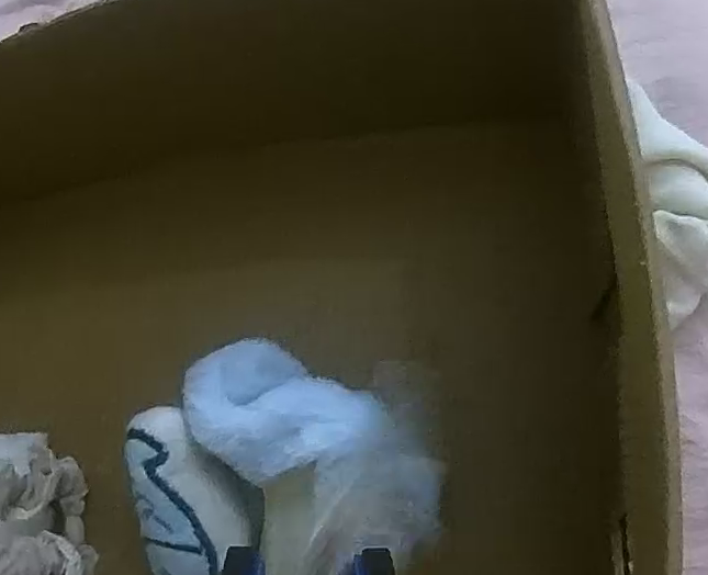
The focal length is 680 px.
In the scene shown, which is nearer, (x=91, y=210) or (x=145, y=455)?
(x=145, y=455)

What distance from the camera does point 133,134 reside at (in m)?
0.241

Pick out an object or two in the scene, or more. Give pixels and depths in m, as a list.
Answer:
- cardboard box (639, 318): 0.127 m

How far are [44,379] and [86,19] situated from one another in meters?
0.156

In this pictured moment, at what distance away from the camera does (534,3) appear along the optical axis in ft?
0.564

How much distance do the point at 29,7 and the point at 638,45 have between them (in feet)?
1.585

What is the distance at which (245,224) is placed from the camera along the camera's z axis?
257 millimetres

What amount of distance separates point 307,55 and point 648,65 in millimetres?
206

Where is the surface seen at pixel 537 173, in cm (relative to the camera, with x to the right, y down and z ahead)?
(6.4, -4.1, 23.1)

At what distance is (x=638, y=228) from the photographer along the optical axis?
123 mm

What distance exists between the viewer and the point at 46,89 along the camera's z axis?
206 millimetres

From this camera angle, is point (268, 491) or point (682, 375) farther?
point (682, 375)

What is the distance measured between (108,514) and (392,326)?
0.127m

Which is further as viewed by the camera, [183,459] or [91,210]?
[91,210]

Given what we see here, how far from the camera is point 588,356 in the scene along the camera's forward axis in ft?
0.688

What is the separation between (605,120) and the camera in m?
0.137

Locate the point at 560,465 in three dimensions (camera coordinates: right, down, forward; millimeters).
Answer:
(65, 54, 200)

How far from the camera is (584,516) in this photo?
0.627ft
